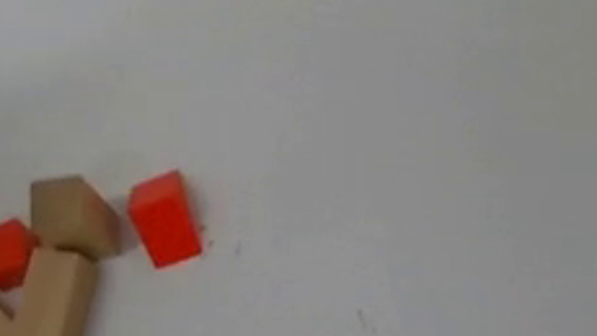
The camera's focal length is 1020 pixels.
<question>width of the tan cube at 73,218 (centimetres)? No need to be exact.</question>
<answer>4</answer>
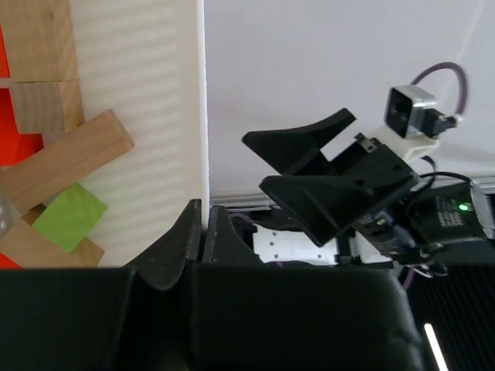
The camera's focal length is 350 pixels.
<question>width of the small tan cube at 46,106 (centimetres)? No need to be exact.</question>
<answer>3</answer>
